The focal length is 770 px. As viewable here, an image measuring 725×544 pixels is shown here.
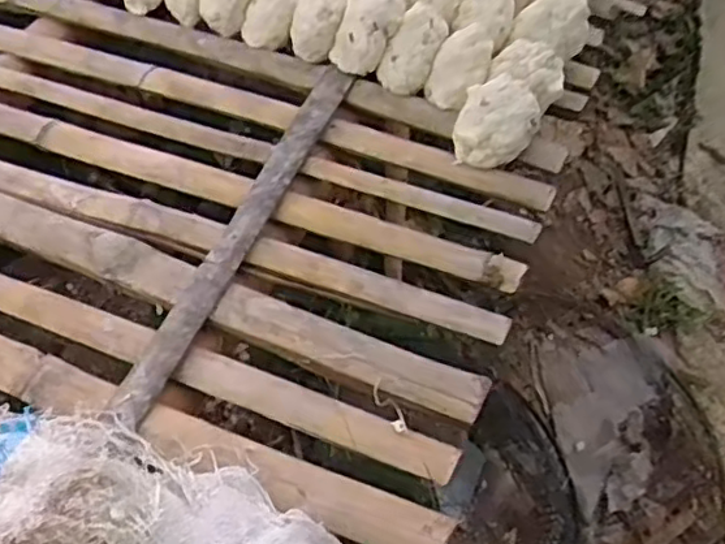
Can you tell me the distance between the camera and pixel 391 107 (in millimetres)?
841

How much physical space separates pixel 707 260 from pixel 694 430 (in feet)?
1.28

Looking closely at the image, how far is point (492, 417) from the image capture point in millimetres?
1400

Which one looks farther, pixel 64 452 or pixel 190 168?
pixel 190 168

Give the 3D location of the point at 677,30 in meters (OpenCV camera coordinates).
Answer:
(0.842, -0.646, 2.115)

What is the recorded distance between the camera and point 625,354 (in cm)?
154.4

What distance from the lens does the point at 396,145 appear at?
0.81 meters

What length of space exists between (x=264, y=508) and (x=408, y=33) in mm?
519

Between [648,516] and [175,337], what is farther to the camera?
[648,516]

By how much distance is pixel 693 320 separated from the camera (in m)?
1.58

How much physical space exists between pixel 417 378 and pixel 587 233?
1.22 metres

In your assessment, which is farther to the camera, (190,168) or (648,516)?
(648,516)

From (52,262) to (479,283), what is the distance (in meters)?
0.39

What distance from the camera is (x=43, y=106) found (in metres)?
0.85

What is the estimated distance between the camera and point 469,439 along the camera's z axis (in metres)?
1.39

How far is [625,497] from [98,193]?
3.542ft

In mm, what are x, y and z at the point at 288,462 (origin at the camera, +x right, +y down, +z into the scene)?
(-57, 145, 578)

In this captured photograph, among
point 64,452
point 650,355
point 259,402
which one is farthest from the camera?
point 650,355

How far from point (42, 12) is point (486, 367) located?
0.95 metres

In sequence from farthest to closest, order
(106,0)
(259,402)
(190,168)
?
(106,0) > (190,168) > (259,402)

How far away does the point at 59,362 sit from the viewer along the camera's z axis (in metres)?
0.62

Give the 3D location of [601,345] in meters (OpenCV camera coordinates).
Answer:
(0.479, 0.148, 1.559)

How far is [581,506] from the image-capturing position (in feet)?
4.55
